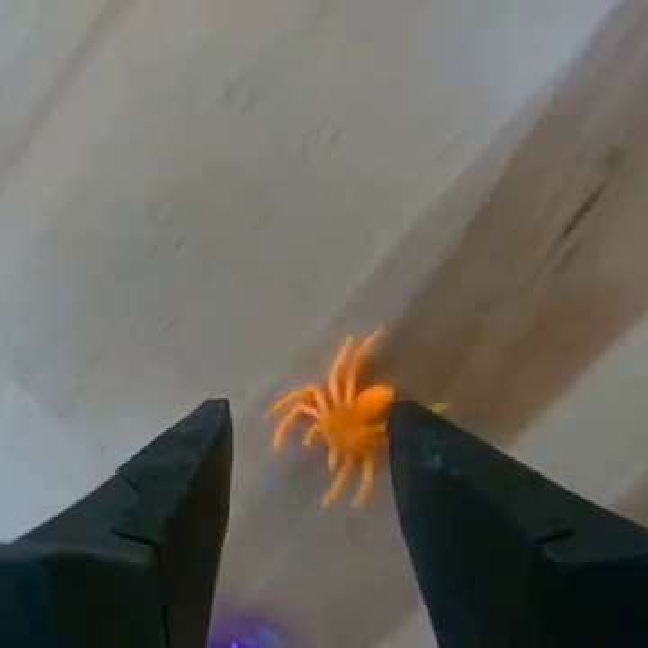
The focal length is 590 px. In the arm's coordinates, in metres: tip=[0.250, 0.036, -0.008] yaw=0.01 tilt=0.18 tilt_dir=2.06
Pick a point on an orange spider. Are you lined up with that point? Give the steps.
Orange spider: at (341, 418)
Where the gripper would land: (316, 417)
Error right in the image ≈ 0.005 m
Error up in the image ≈ 0.000 m
Image right, in the arm's axes = (cos(yaw), sin(yaw)) = (cos(0.01), sin(0.01)) = (1.000, 0.010)
Image up, in the arm's axes = (-sin(yaw), cos(yaw)) = (-0.010, 1.000)
Move = error right × image right + error up × image up = 0.005 × (1.000, 0.010) + 0.000 × (-0.010, 1.000) = (0.005, 0.000) m
Target = tip + move = (0.250, 0.036) + (0.005, 0.000) = (0.255, 0.036) m
Distance to move = √(0.005² + 0.000²) = 0.005 m
Lined up (within 0.02 m)? 0.005 < 0.02, so yes
